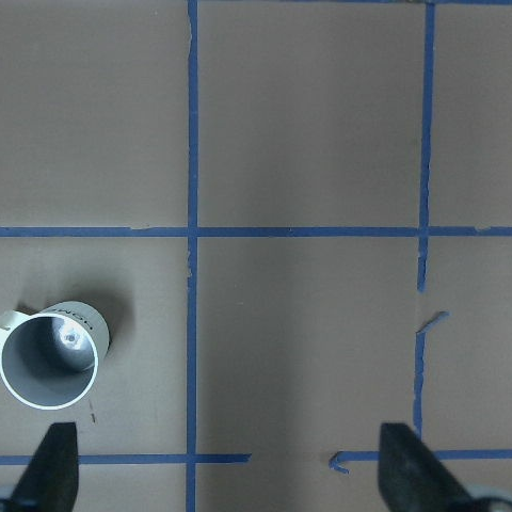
Is the cup sitting left or right of the fingertips?
left
What's the forward offset of the cup from the fingertips along the tool axis? No need to be exact.
35 centimetres
